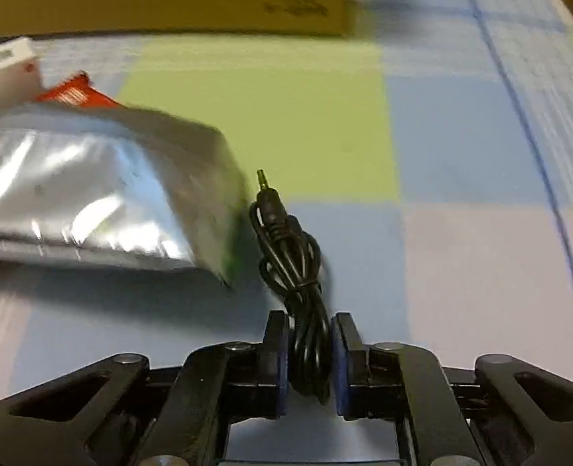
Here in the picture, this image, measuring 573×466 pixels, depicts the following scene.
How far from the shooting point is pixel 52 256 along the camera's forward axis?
15.1 cm

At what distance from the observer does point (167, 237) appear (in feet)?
0.470

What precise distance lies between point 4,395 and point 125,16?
9.28 inches

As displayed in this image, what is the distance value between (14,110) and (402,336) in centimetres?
18.1

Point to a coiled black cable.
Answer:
(294, 251)

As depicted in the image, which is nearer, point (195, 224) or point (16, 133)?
point (195, 224)

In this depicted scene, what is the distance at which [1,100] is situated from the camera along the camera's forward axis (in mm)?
230

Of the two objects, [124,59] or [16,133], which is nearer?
[16,133]

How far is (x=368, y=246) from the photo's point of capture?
20.0 cm

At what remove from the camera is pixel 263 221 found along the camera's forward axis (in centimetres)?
17.6

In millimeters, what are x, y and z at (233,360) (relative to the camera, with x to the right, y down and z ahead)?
(-10, 25, 95)

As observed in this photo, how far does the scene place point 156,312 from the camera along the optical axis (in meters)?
0.183

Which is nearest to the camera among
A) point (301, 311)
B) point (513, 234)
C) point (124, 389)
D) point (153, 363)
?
point (124, 389)

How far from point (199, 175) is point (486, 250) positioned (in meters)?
0.119

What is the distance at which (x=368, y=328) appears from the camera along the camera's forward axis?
178 millimetres

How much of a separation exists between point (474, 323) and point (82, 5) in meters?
0.291

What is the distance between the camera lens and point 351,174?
223 mm

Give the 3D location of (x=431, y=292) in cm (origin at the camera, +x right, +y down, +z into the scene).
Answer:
(5.5, 2.3, 18.6)
